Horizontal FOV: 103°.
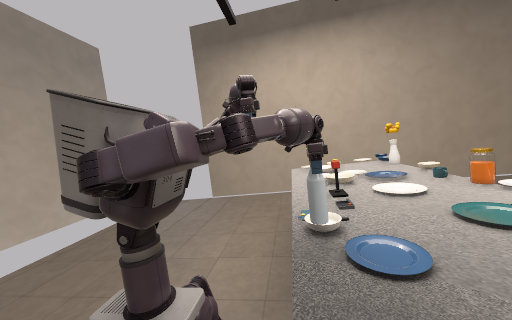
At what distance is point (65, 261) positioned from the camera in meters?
2.618

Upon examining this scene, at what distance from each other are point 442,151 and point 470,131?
62.2cm

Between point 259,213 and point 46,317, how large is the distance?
2.608 meters

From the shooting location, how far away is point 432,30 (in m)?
4.082

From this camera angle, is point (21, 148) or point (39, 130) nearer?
point (21, 148)

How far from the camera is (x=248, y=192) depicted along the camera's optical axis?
5052 mm

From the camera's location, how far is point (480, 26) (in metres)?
3.943

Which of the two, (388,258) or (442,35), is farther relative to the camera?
(442,35)

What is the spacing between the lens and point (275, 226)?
9.562 ft

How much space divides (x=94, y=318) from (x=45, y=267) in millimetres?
2720

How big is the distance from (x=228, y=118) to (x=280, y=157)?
435.9 cm

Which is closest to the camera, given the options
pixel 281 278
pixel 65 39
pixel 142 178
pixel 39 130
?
pixel 142 178

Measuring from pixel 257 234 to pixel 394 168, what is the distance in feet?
5.867

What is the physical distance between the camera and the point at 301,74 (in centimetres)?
458.0

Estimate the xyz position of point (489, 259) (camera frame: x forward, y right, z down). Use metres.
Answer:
(0.594, 0.682, 0.290)

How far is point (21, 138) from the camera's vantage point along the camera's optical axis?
11.960 ft

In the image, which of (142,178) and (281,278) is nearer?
(142,178)

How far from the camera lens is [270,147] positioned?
15.925ft

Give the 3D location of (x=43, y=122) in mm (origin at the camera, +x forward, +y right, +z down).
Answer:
(3997, -4171, -736)

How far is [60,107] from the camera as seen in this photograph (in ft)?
2.079

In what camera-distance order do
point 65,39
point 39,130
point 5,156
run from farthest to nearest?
1. point 65,39
2. point 39,130
3. point 5,156

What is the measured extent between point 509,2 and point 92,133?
268.29 inches

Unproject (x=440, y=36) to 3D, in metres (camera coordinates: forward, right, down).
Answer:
(4.069, 3.686, -2.467)
